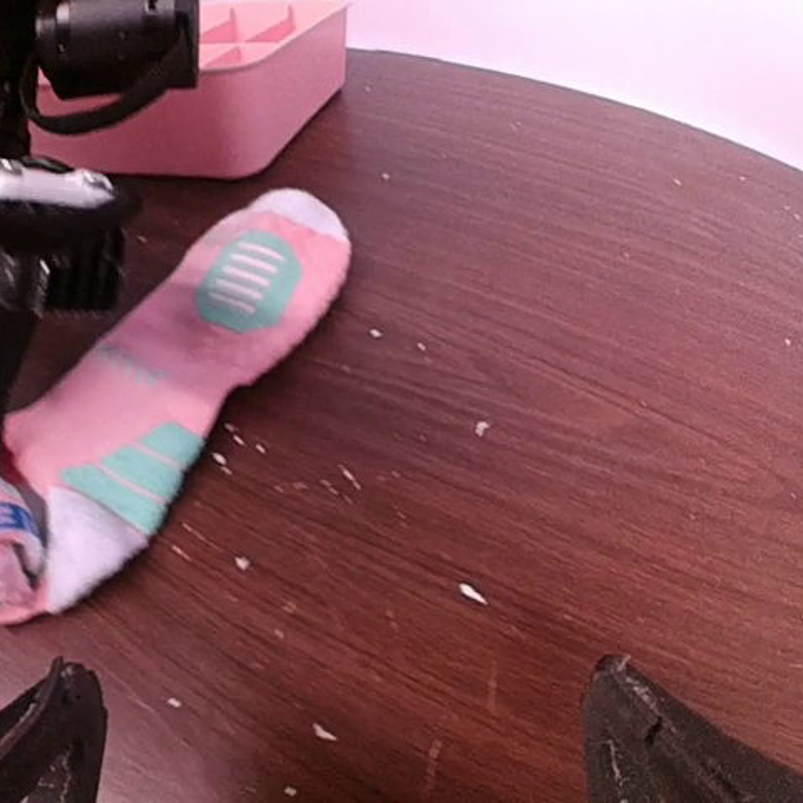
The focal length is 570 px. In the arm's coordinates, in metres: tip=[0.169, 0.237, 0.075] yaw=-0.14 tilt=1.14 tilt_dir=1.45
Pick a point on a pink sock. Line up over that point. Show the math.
Pink sock: at (106, 447)
Where the gripper would land: (354, 744)
Offset right in the picture: about -0.089 m
Offset up in the picture: about 0.100 m
Picture right, in the arm's axes = (cos(yaw), sin(yaw)) = (cos(-0.14), sin(-0.14)) = (0.990, -0.140)
Picture up, in the arm's axes = (-sin(yaw), cos(yaw)) = (0.140, 0.990)
Move = offset right * picture right + offset up * picture up = -0.089 * (0.990, -0.140) + 0.100 * (0.140, 0.990) = (-0.074, 0.111) m
Target = tip + move = (0.169, 0.237) + (-0.074, 0.111) = (0.095, 0.348) m
Length of the move = sqrt((-0.074)^2 + 0.111^2) = 0.133 m
Already lined up (within 0.02 m)? 0.133 >= 0.02, so no
